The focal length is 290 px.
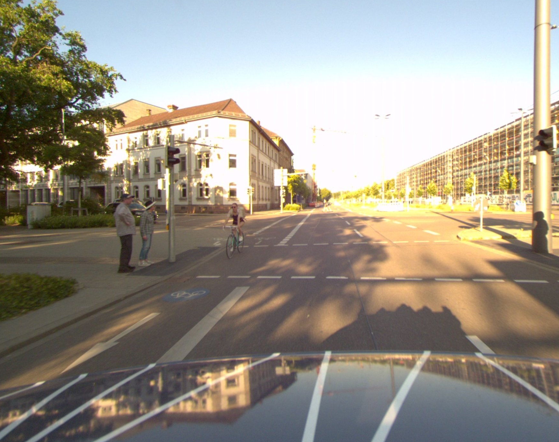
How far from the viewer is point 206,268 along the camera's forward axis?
830 centimetres

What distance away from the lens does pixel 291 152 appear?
7770cm

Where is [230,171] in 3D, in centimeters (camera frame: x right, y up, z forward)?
(-564, 618, 3784)

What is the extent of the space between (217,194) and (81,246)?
84.0ft

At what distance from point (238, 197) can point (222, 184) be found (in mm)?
2482

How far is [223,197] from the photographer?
3768cm

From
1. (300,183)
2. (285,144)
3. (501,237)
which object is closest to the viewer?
(501,237)

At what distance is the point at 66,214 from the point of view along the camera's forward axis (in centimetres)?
2332

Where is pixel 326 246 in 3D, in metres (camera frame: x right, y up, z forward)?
(1.76, -0.93, 10.45)

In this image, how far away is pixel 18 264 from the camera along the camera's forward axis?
9.25 m

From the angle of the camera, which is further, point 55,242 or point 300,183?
point 300,183

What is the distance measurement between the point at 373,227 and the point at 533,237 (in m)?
9.39

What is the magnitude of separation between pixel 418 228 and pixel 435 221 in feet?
15.0

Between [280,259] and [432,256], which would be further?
[280,259]

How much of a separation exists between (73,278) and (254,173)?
1351 inches

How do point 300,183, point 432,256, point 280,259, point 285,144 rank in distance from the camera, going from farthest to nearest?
point 285,144, point 300,183, point 280,259, point 432,256

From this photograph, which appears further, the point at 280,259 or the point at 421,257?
the point at 280,259

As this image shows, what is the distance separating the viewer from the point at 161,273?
7956mm

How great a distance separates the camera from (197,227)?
19411 millimetres

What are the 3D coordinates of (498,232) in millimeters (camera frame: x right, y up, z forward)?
(8954, -481, 10666)

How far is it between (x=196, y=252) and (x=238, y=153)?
29.0 meters

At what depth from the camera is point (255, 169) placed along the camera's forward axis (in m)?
41.7

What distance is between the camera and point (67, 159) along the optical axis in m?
19.0
